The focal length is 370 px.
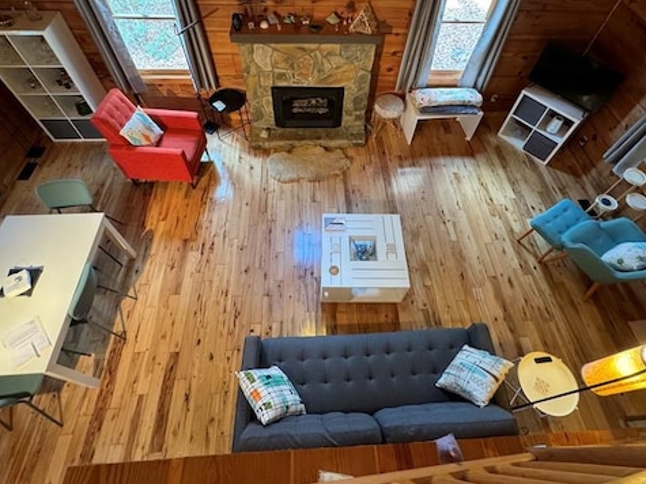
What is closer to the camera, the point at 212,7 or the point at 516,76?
the point at 212,7

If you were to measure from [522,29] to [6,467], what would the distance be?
5.62 m

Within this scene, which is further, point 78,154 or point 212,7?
point 78,154

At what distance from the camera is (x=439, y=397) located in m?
2.47

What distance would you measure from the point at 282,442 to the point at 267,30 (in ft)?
11.0

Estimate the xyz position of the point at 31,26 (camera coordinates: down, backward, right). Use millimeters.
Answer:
(-1883, -3174, -2520)

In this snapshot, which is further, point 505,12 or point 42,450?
point 505,12

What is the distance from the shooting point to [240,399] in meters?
2.32

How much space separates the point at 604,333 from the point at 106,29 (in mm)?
5128

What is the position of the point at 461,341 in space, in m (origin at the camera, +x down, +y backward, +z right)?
(0.69, -2.67, 0.99)

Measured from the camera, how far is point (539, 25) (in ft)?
11.9

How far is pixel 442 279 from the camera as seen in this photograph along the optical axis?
3.39m

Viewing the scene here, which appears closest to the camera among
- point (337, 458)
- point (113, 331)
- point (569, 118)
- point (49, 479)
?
point (337, 458)

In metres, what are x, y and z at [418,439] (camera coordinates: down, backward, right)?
(1.09, -2.16, 0.54)

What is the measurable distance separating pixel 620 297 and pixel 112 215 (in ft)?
15.7

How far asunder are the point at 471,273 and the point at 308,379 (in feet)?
5.99

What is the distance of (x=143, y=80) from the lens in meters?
3.92

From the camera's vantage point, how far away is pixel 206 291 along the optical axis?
3.30 metres

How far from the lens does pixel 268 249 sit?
3534 mm

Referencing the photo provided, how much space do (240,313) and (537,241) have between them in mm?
2897

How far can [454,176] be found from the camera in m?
4.06

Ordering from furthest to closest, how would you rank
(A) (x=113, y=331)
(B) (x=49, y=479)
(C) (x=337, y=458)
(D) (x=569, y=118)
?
(D) (x=569, y=118), (A) (x=113, y=331), (B) (x=49, y=479), (C) (x=337, y=458)

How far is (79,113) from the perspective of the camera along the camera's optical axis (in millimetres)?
3919
